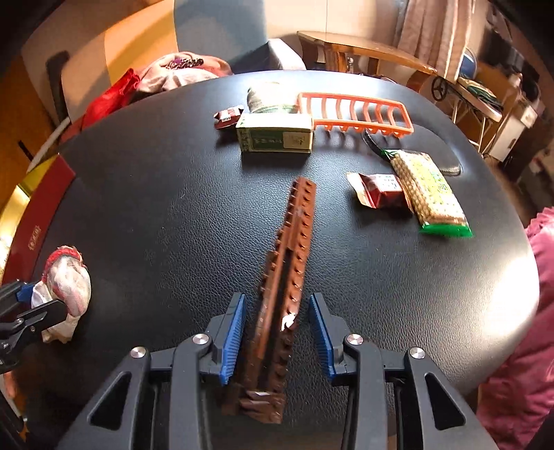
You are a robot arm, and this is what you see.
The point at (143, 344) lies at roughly 117 mm from the camera.
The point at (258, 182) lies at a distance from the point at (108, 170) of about 222 mm.
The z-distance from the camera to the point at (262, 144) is 191 mm.
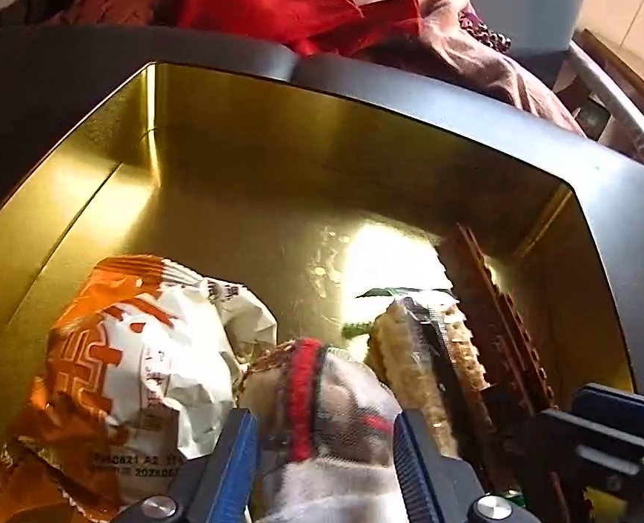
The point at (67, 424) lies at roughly 102 mm from the camera.
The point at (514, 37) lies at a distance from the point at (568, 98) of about 472 mm.
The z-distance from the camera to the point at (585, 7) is 1023 mm.
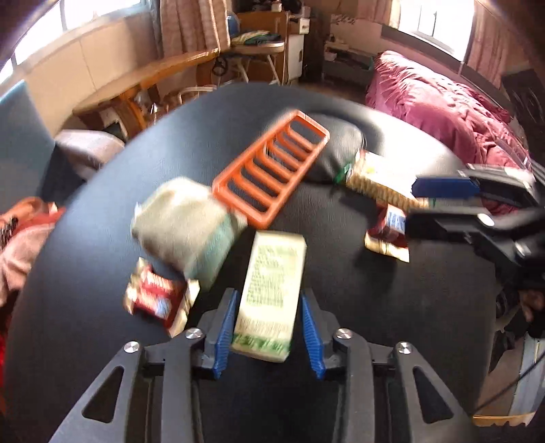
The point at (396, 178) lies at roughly 172 mm from the camera.
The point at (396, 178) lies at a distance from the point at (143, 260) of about 238 mm.
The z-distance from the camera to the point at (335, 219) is 174 mm.
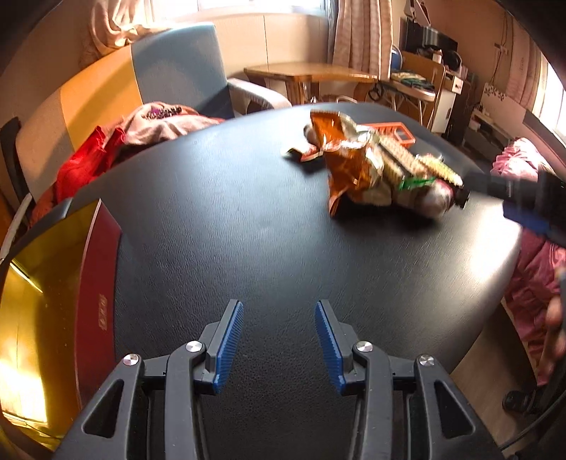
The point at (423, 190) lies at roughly 198 mm from the camera.
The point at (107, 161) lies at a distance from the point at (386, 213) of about 689 mm.
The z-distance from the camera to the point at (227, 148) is 332 mm.
